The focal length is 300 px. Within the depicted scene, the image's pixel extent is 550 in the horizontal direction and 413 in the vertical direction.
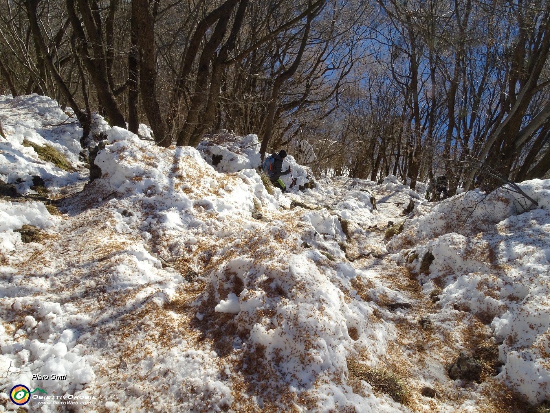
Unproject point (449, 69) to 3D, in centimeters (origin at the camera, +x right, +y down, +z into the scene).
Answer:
(674, -527, 1139)

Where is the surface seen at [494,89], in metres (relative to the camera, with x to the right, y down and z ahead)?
(7.89, -4.20, 10.62)

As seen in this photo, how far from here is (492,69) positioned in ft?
32.8

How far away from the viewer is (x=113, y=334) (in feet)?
8.60

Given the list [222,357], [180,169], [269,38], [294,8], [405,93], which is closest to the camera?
[222,357]

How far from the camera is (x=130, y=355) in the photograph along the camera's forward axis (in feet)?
8.02

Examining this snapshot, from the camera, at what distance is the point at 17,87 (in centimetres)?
1378

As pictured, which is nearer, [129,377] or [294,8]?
[129,377]

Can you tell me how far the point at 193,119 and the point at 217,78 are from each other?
1.03m

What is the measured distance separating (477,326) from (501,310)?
30 cm

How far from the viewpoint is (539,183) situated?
447 centimetres

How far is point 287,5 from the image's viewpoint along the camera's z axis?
1018 centimetres

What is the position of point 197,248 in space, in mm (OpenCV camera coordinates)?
(-1077, 589, 4121)

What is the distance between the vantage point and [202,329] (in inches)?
109

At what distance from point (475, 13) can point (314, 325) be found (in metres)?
8.46

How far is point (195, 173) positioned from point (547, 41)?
834 centimetres

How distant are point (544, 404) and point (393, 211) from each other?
7.44 metres

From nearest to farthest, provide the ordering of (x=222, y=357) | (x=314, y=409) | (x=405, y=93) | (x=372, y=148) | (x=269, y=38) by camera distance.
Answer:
1. (x=314, y=409)
2. (x=222, y=357)
3. (x=269, y=38)
4. (x=405, y=93)
5. (x=372, y=148)

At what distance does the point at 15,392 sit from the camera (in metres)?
2.06

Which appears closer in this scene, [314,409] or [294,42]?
[314,409]

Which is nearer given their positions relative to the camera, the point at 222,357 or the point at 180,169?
the point at 222,357

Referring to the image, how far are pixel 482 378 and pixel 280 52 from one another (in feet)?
41.7

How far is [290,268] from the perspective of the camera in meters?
2.92
